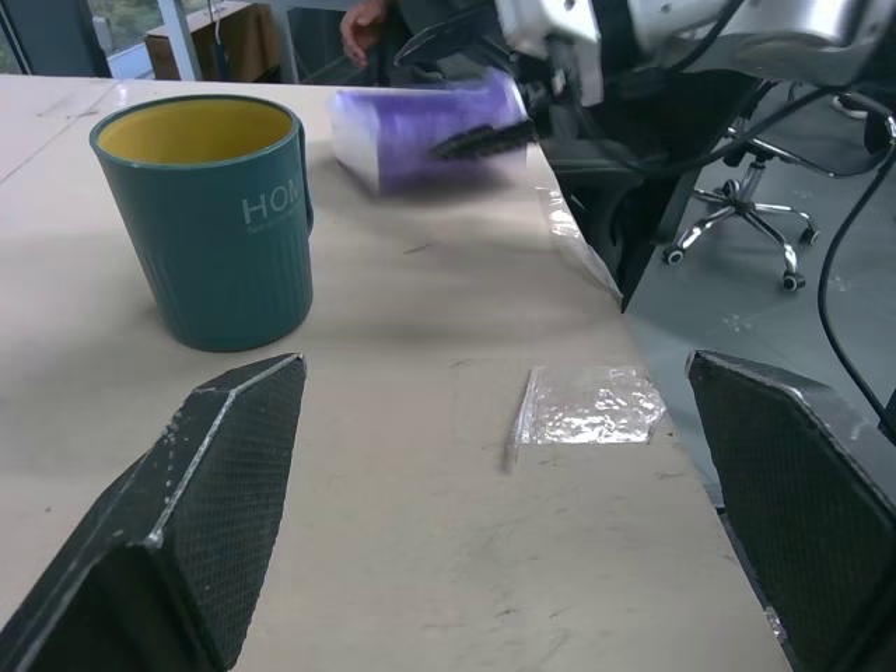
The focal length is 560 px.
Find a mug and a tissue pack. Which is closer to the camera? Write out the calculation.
Mug: pixel (213, 219), depth ≈ 22.4 cm
Tissue pack: pixel (427, 132), depth ≈ 37.1 cm
Comparison: 22.4 < 37.1
Closer: mug
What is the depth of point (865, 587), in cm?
6.1
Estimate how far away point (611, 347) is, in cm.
27.1
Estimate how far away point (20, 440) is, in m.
0.214
